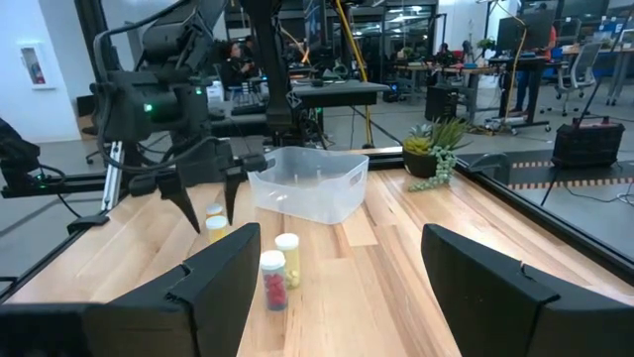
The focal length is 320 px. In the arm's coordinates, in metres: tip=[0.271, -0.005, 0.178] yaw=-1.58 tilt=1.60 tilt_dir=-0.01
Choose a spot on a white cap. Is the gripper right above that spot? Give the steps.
White cap: at (287, 241)
Spot straight below the gripper: below the picture
Offset right in the picture ≈ -0.047 m
Offset up in the picture ≈ 0.233 m
Picture right, in the arm's axes = (cos(yaw), sin(yaw)) = (cos(-1.58), sin(-1.58)) = (-0.009, -1.000)
Picture up, in the arm's axes = (-sin(yaw), cos(yaw)) = (1.000, -0.009)
Move = offset right * picture right + offset up * picture up = -0.047 * (-0.009, -1.000) + 0.233 * (1.000, -0.009) = (0.233, 0.045) m
New position = tip + move = (0.271, -0.005) + (0.233, 0.045) = (0.504, 0.040) m
Length of the move = sqrt(0.233^2 + 0.045^2) = 0.237 m
Lined up (within 0.02 m)? 0.237 >= 0.02, so no
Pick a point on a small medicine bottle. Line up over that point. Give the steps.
Small medicine bottle: at (216, 223)
Spot straight below the gripper: below the picture
Offset right in the picture ≈ -0.145 m
Offset up in the picture ≈ 0.282 m
Picture right, in the arm's axes = (cos(yaw), sin(yaw)) = (cos(-1.58), sin(-1.58)) = (-0.009, -1.000)
Picture up, in the arm's axes = (-sin(yaw), cos(yaw)) = (1.000, -0.009)
Move = offset right * picture right + offset up * picture up = -0.145 * (-0.009, -1.000) + 0.282 * (1.000, -0.009) = (0.283, 0.142) m
New position = tip + move = (0.271, -0.005) + (0.283, 0.142) = (0.554, 0.137) m
Length of the move = sqrt(0.283^2 + 0.142^2) = 0.317 m
Lined up already (within 0.02 m)? 0.317 >= 0.02, so no
